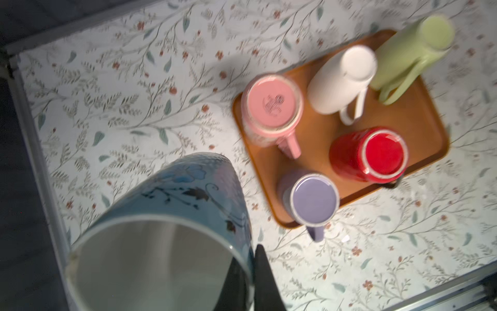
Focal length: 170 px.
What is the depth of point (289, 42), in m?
0.36
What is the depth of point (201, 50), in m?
0.36
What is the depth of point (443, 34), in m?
0.26
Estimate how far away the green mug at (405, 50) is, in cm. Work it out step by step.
Physical span: about 7.3 cm
Opposite edges: (392, 36), (423, 70)
Span in the image = sqrt((423 - 392)^2 + (70 - 36)^2) = 46 px
Distance = focal length * physical span / span in the image = 170 * 7.3 / 46 = 27.0 cm
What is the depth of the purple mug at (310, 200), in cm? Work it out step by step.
Physical span: about 7.8 cm
Opposite edges: (292, 217), (331, 181)
Span in the image = sqrt((331 - 292)^2 + (217 - 181)^2) = 53 px
Distance = focal length * physical span / span in the image = 170 * 7.8 / 53 = 25.0 cm
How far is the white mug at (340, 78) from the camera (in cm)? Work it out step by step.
Physical span: about 8.0 cm
Opposite edges: (319, 69), (366, 90)
Span in the image = sqrt((366 - 319)^2 + (90 - 69)^2) = 51 px
Distance = focal length * physical span / span in the image = 170 * 8.0 / 51 = 26.7 cm
